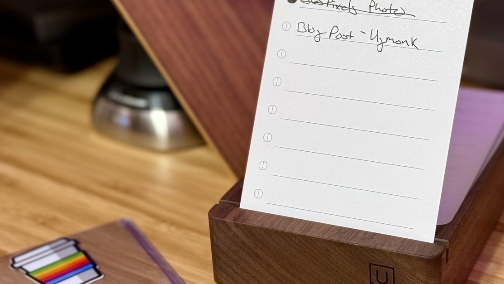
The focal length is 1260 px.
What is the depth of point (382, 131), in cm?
46.4
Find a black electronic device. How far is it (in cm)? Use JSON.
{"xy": [49, 19], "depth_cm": 70.9}
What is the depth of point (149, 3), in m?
0.560
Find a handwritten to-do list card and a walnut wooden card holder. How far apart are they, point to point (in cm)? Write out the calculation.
Handwritten to-do list card: pixel (365, 63), depth ≈ 46.9 cm
Walnut wooden card holder: pixel (373, 254), depth ≈ 45.8 cm
Difference in the image plane ≈ 7.0 cm
Depth difference = 46.9 - 45.8 = 1.1 cm
Straight-line distance = sqrt(difference in the image plane^2 + depth difference^2) = sqrt(7.0^2 + 1.1^2) = 7.1 cm
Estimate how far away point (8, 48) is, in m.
0.722
